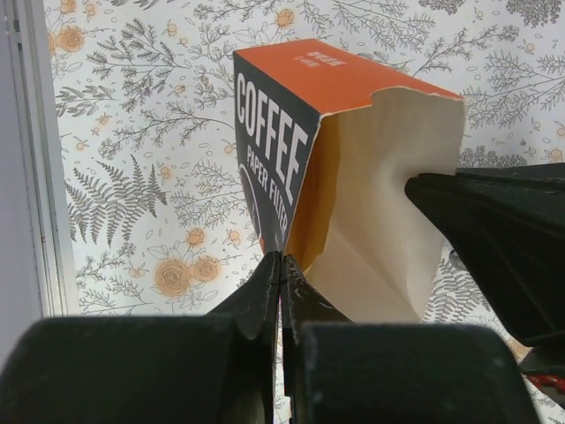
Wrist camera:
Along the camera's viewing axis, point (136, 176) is 39.8 cm out.
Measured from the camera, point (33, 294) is 44.3 cm away.
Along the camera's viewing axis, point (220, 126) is 39.0 cm out.
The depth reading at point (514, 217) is 11.1 cm.
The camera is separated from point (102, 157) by 40.0 cm.
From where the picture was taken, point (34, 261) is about 43.8 cm away.
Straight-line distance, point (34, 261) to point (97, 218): 12.1 cm.
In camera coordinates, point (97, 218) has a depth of 40.3 cm.
